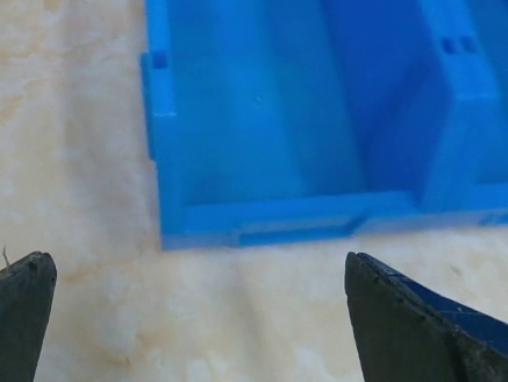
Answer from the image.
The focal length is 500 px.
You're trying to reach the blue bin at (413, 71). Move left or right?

right

